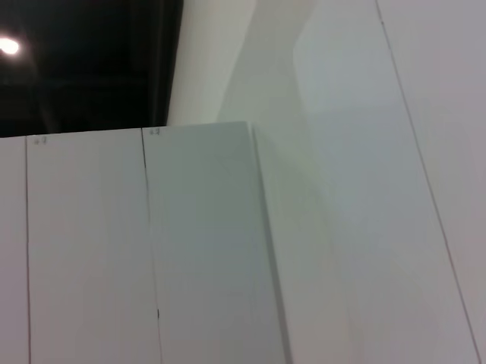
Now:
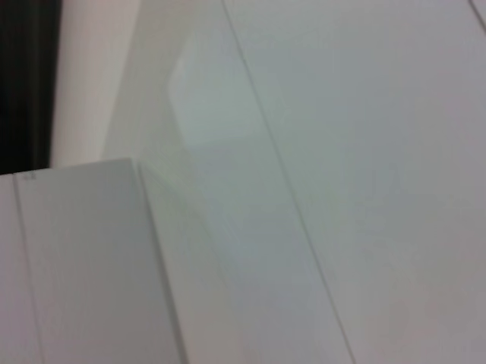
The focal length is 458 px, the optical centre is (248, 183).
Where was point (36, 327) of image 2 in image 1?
[151, 269]
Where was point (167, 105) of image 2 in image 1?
[291, 71]
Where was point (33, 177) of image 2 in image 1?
[158, 132]
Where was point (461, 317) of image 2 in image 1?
out of view
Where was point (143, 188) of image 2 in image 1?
[256, 152]
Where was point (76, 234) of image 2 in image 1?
[191, 189]
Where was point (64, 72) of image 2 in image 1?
[190, 35]
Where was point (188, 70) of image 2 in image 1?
[319, 34]
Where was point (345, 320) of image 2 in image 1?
[467, 306]
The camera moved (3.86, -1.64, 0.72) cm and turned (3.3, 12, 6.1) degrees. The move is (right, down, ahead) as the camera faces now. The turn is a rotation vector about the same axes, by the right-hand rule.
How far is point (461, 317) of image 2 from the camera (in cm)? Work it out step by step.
Same point in image 1: out of view, so can't triangulate
Depth ~ 47.8 cm
